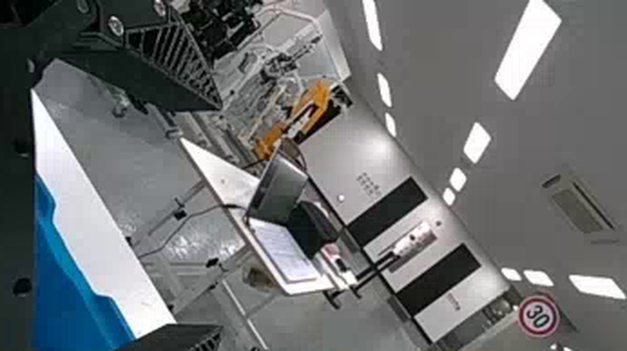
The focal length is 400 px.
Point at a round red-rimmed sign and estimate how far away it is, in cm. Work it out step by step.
Position in the image: (539, 312)
Edges: (519, 315), (559, 315)
Apparent span = 559 - 519 = 40 px
Physical span ≈ 47.7 cm
Distance = focal length * physical span / apparent span = 400 * 47.7 / 40 = 477.0 cm
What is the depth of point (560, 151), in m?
3.67
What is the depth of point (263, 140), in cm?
639.4
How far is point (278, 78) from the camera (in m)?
4.33
